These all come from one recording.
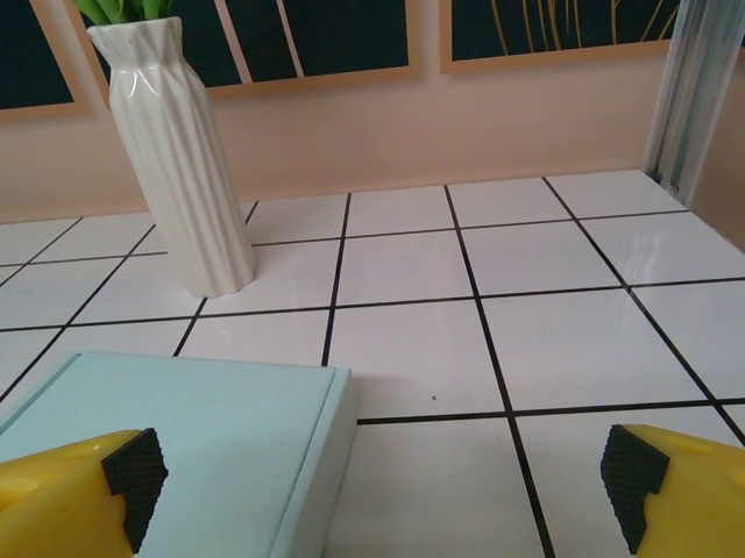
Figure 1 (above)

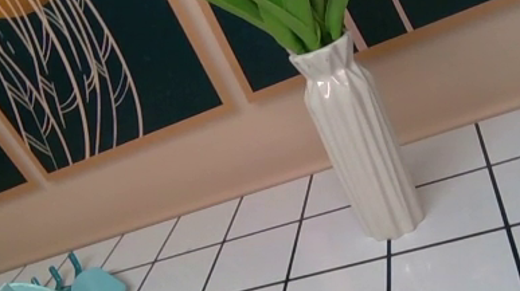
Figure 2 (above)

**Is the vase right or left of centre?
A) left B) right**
B

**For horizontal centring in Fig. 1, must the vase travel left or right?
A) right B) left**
A

